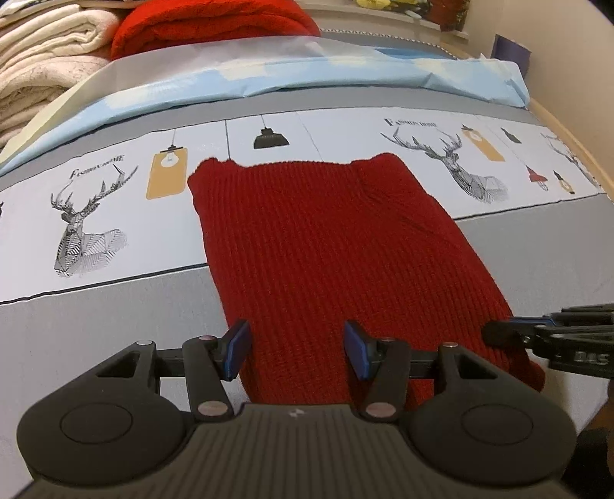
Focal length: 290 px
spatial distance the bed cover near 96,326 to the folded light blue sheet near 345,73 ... 75.5 centimeters
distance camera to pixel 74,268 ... 29.8 centimeters
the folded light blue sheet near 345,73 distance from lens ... 62.9 centimeters
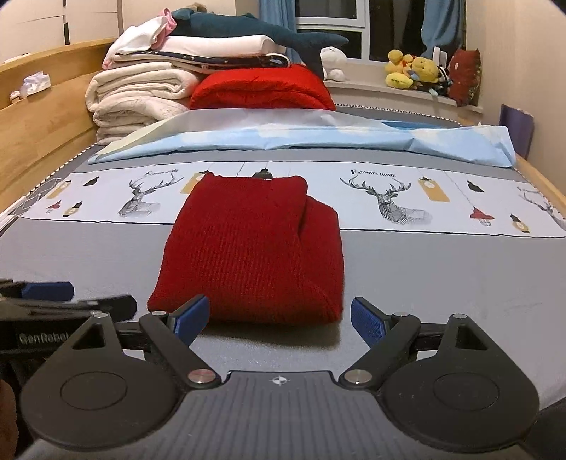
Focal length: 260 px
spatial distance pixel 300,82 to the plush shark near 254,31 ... 38.6 centimeters
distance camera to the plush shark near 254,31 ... 93.2 centimeters
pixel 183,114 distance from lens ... 90.8 centimeters
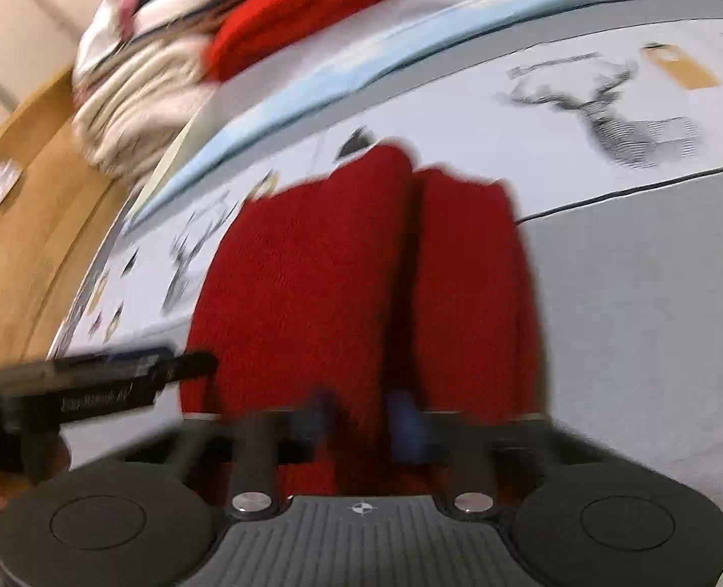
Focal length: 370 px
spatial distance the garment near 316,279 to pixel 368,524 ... 18.5 centimeters
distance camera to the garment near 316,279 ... 22.9 centimeters
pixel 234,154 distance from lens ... 77.3 centimeters
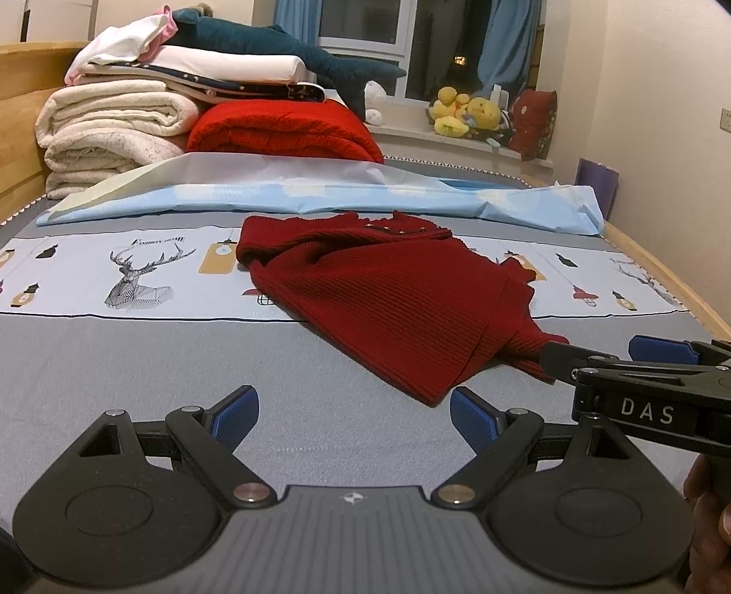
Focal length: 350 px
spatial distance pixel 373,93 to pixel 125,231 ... 123.0 centimeters
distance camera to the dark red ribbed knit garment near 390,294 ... 47.2 centimeters
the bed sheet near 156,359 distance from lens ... 38.5 centimeters
